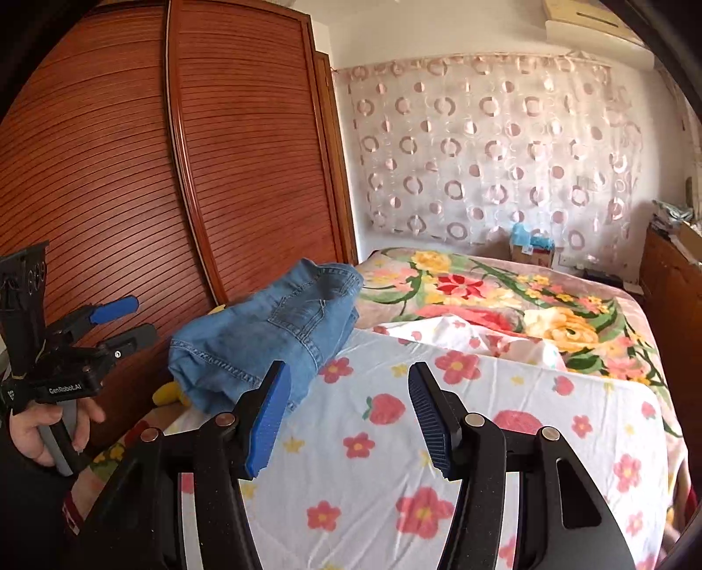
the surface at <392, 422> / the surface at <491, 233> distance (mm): 1908
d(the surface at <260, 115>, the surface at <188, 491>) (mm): 1105
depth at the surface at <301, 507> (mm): 238
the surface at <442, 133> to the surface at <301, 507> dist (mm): 2098
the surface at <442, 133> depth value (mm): 1632
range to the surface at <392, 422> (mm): 333
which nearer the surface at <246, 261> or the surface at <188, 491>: surface at <188, 491>
